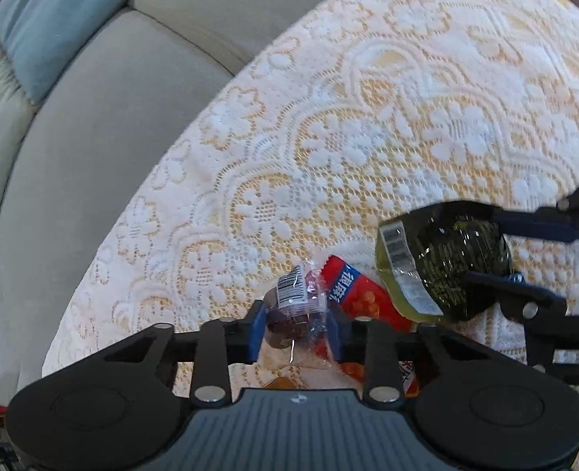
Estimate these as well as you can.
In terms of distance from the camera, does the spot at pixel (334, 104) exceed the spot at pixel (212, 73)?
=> No
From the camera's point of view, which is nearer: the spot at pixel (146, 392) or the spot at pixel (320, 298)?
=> The spot at pixel (146, 392)
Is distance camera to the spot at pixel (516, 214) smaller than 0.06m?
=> No
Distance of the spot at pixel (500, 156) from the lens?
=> 0.16m
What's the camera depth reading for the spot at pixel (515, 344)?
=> 0.14m
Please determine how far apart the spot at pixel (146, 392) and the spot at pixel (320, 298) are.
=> 0.11m
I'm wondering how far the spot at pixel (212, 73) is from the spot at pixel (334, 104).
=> 0.17m
